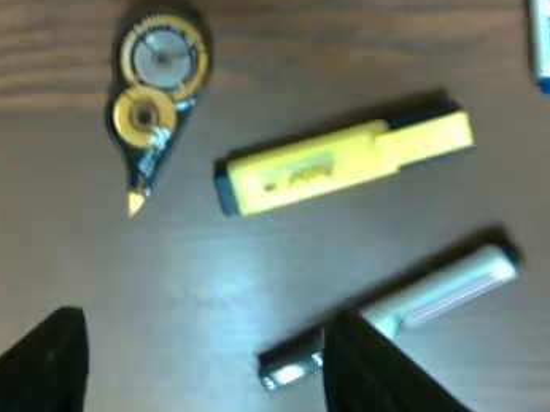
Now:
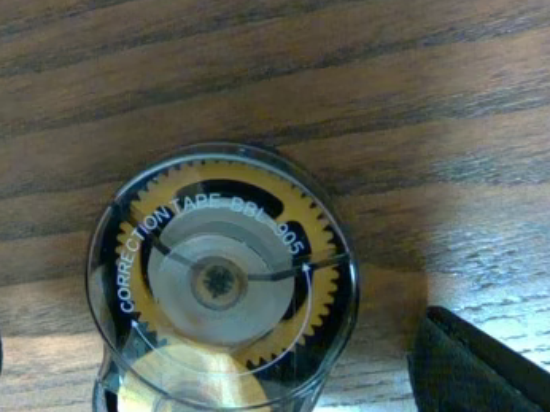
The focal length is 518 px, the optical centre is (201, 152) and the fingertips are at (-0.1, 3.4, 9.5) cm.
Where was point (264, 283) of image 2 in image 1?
[178, 59]
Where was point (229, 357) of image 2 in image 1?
[161, 90]
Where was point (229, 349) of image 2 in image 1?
[162, 87]
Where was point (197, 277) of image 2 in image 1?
[154, 57]
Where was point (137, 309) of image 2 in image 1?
[128, 69]
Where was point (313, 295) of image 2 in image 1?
[196, 68]
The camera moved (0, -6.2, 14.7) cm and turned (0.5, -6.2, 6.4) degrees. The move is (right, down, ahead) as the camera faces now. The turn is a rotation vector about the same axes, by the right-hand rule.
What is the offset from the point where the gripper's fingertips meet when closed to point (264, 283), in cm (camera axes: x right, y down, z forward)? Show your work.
In image 1: (178, 59)
Lens distortion: small
Corrected for the turn = (178, 59) rotated by (-0.5, 6.2, -6.4) degrees = (224, 64)
Shift in y = 64 - 283 = -219 px
Pixels from centre = 64 - 152 = -88 px
Depth = (focal length · move down - pixels from centre · move ahead) / shift = (518 · (-6.2) - (-88) · 14.7) / (-219) = (-3211.6 - (-1293.6)) / (-219) = -1918 / (-219) = 8.8 cm
Right of the camera = (x - centre x) · depth / focal length = (264 - 201) · 8.8 / 518 = 1.1 cm
Down from the camera = (y - centre y) · depth / focal length = (283 - 152) · 8.8 / 518 = 2.2 cm
From the fingertips = (right, down, depth) - fingertips = (1.1, 2.2, 8.8) - (-0.1, 3.4, 9.5) = (1.2, -1.2, -0.7) cm
Between the fingers? maybe
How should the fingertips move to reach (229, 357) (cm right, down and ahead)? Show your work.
In image 1: (161, 90)
Lens distortion: small
Corrected for the turn = (161, 90) rotated by (-0.5, 6.2, -6.4) degrees = (211, 96)
Shift in y = 96 - 357 = -261 px
Pixels from centre = 96 - 152 = -56 px
Depth = (focal length · move down - pixels from centre · move ahead) / shift = (518 · (-6.2) - (-56) · 14.7) / (-261) = (-3211.6 - (-823.2)) / (-261) = -2388.4 / (-261) = 9.2 cm
Right of the camera = (x - centre x) · depth / focal length = (229 - 201) · 9.2 / 518 = 0.5 cm
Down from the camera = (y - centre y) · depth / focal length = (357 - 152) · 9.2 / 518 = 3.6 cm
From the fingertips = (right, down, depth) - fingertips = (0.5, 3.6, 9.2) - (-0.1, 3.4, 9.5) = (0.6, 0.2, -0.3) cm
Between the fingers? yes
